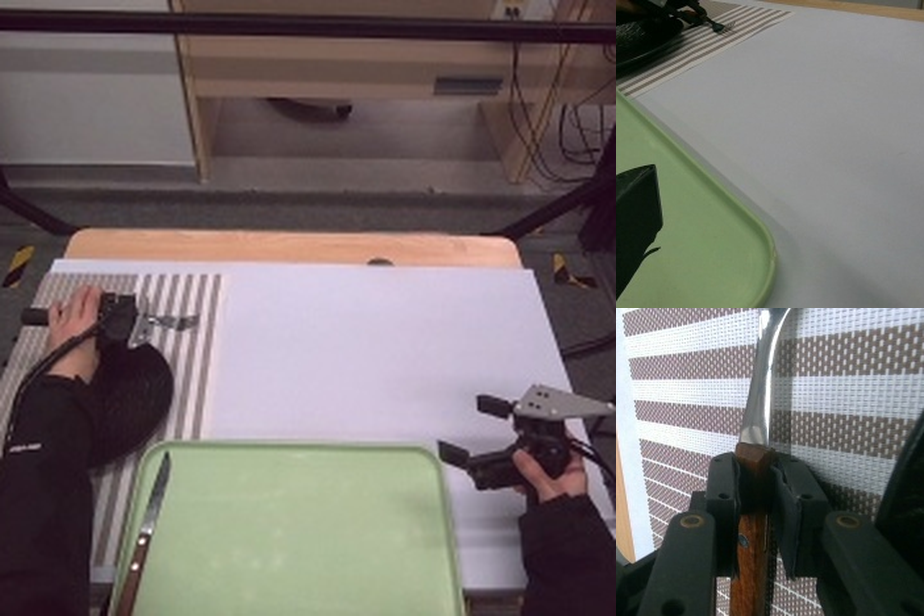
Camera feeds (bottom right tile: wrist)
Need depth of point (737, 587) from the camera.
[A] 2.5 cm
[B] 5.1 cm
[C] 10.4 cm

[C]

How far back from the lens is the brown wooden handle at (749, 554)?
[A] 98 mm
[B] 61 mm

[A]

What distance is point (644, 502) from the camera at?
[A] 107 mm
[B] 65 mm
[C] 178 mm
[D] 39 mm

[C]

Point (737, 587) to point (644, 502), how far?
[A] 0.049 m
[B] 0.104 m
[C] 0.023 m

[B]

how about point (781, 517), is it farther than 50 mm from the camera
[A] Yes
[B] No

[A]

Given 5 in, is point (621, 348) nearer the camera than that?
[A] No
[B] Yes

[A]

